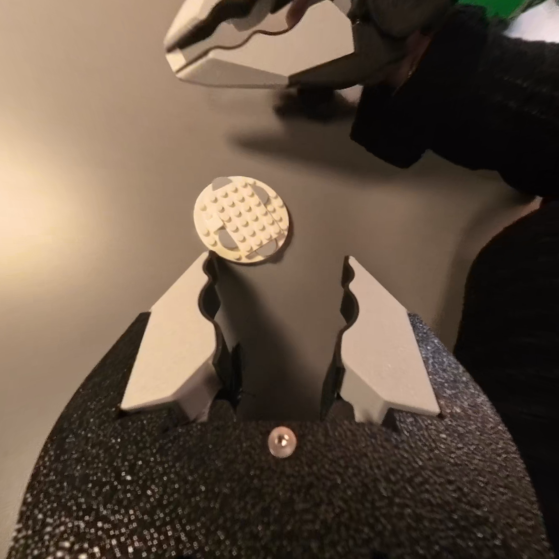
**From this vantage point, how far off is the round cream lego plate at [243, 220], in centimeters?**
In this image, the depth of the round cream lego plate at [243, 220] is roughly 15.5 centimeters.

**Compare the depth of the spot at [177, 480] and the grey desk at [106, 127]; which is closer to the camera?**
Comparing how far the spot at [177, 480] and the grey desk at [106, 127] are from the camera, the nearer is the spot at [177, 480].

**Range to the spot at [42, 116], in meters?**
The spot at [42, 116] has a depth from the camera of 0.143 meters.

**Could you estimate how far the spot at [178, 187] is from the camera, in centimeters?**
Measured from the camera, the spot at [178, 187] is 15.6 centimeters away.

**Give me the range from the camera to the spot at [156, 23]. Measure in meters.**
Seen from the camera, the spot at [156, 23] lies at a depth of 0.183 meters.

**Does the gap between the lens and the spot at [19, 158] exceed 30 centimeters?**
nope

